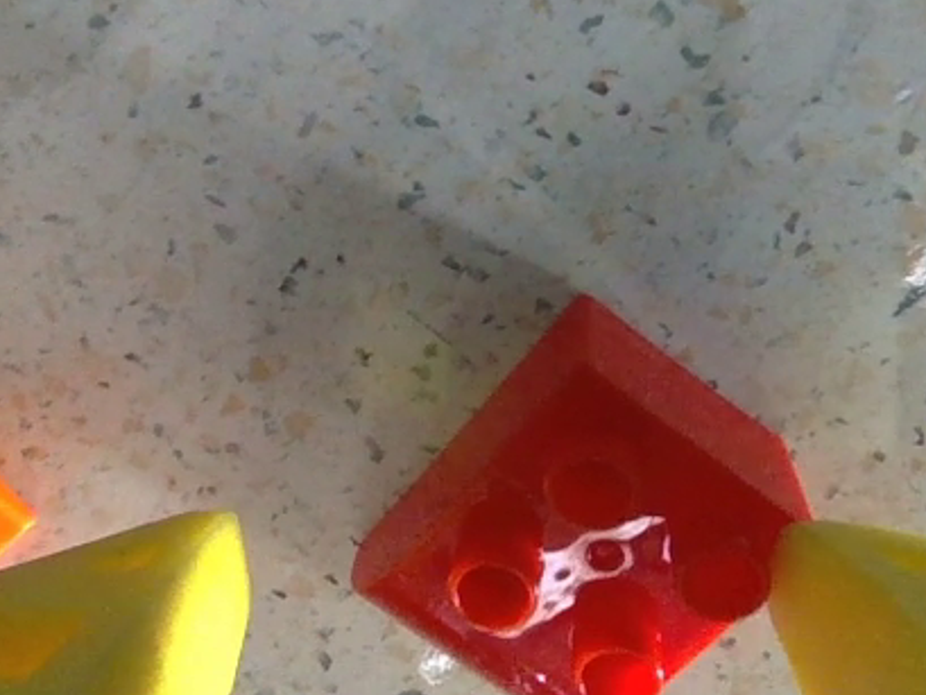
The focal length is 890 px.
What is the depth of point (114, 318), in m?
0.11
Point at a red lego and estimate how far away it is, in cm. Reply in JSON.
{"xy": [580, 544], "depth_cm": 9.0}
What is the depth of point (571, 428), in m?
0.09
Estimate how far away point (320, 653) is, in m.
0.12
